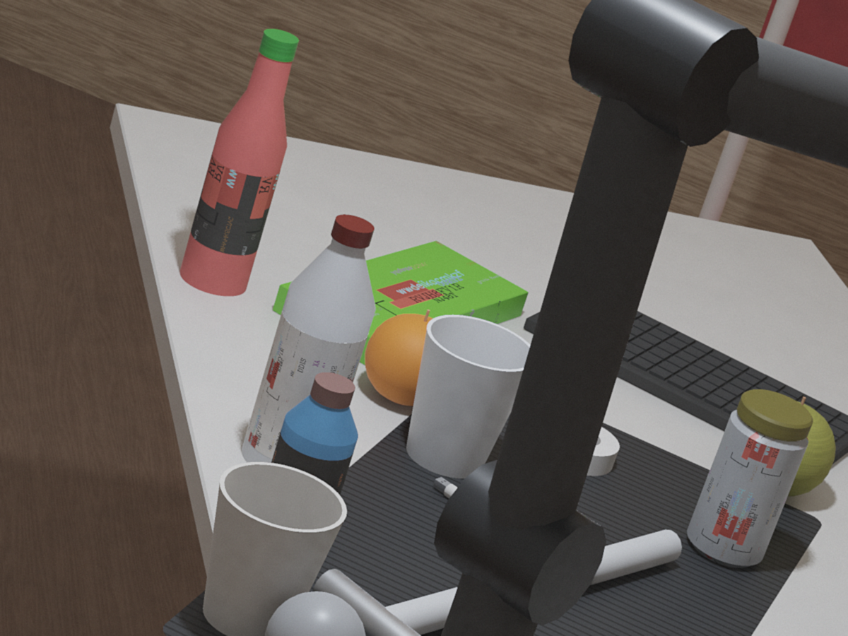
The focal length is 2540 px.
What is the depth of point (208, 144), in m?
2.499
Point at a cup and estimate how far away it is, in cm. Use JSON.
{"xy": [263, 550], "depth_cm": 166.4}
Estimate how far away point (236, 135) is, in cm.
213.4
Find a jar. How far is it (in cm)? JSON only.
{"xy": [750, 478], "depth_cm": 196.8}
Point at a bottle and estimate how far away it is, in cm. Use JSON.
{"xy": [315, 332], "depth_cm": 187.2}
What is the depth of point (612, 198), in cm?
139.1
